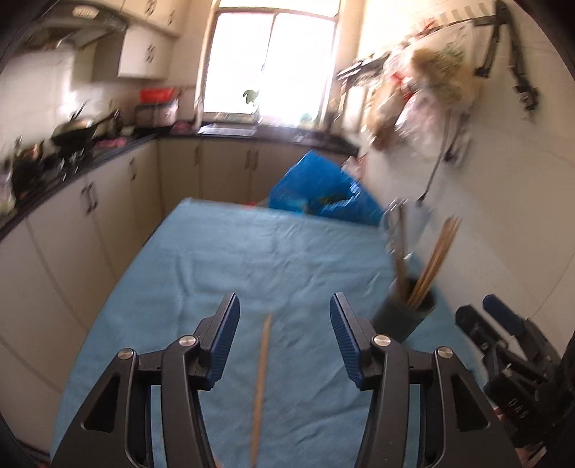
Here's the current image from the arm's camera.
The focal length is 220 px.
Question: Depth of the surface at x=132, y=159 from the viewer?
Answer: around 104.8 centimeters

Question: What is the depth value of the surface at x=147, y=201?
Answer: around 137.0 centimeters

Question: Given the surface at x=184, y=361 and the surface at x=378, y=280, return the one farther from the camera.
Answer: the surface at x=378, y=280

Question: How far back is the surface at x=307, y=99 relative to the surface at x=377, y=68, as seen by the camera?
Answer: around 75.3 centimeters

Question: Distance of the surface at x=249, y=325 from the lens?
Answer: around 32.0 centimeters

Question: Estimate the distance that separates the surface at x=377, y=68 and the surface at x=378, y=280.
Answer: around 132.0 centimeters

